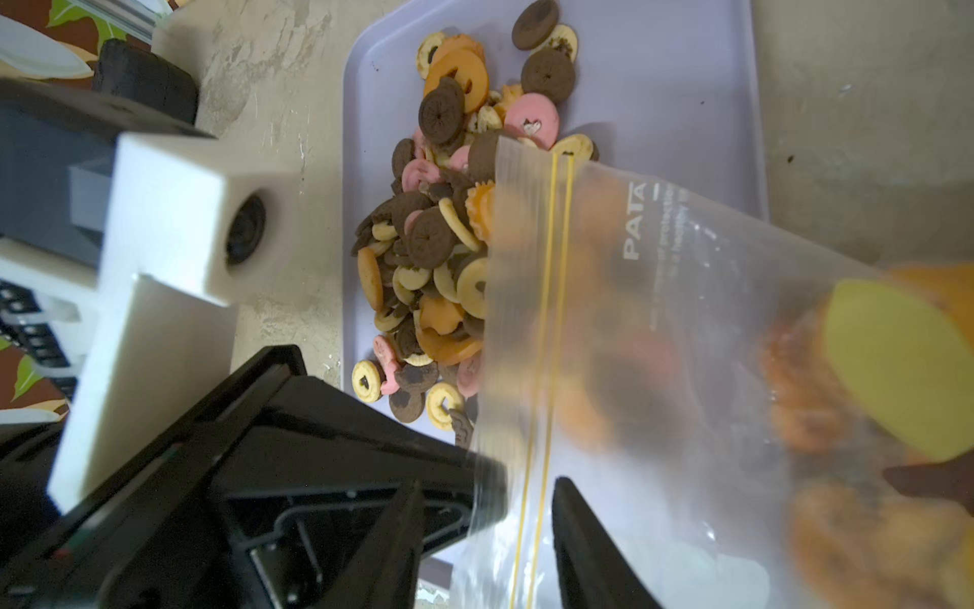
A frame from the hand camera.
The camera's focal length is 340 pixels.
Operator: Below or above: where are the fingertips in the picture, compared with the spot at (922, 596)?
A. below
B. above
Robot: B.
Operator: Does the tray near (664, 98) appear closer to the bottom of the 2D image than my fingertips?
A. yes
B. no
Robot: B.
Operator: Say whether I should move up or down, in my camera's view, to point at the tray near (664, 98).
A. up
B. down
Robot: A.
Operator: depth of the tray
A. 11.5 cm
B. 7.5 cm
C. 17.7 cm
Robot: C.
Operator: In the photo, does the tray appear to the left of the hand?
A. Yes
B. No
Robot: B.
